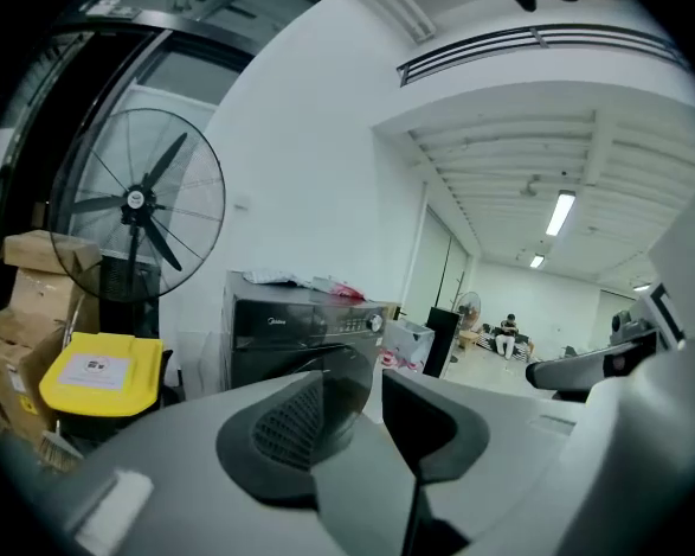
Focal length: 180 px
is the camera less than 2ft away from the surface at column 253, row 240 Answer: no
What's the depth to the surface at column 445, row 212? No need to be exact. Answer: about 9ft
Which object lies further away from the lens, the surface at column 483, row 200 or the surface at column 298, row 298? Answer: the surface at column 483, row 200
